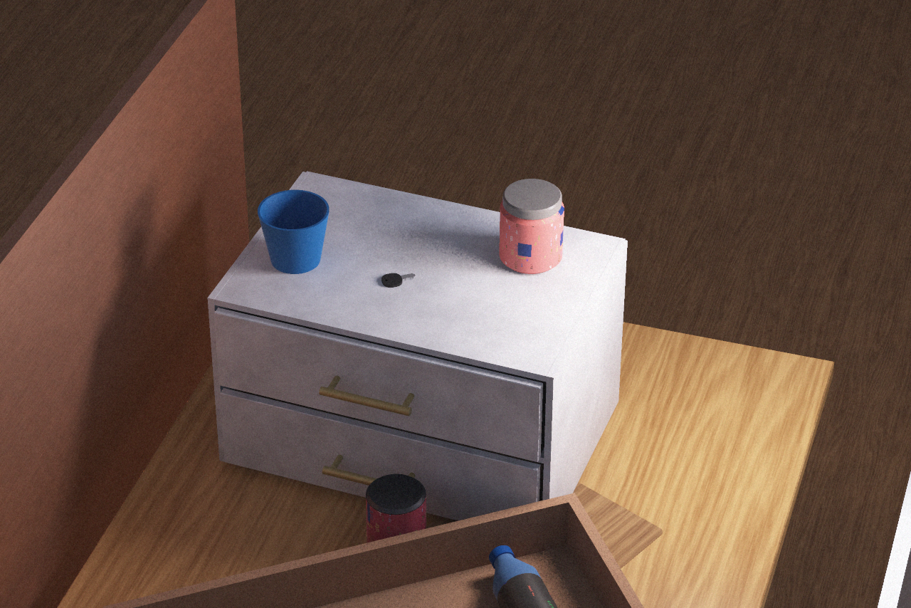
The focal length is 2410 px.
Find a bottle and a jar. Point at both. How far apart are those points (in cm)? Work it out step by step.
Bottle: pixel (517, 582), depth ≈ 289.8 cm
Jar: pixel (531, 226), depth ≈ 299.9 cm
Gap across the image ≈ 43.0 cm
Depth gap = 299.9 - 289.8 = 10.1 cm
Distance = sqrt(gap across the image^2 + depth gap^2) = sqrt(43.0^2 + 10.1^2) = 44.2 cm
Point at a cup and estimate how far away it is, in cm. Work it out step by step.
Pixel: (294, 229)
Edge pixels: (293, 190), (293, 273)
Span in the image = 273 - 190 = 83 px
Actual span ≈ 10.9 cm
Depth = focal length * actual span / span in the image = 2410 * 10.9 / 83 = 316.5 cm
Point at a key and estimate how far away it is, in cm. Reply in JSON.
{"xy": [395, 279], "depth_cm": 303.4}
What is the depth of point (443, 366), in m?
2.919
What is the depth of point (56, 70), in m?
5.317
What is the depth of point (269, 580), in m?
2.893
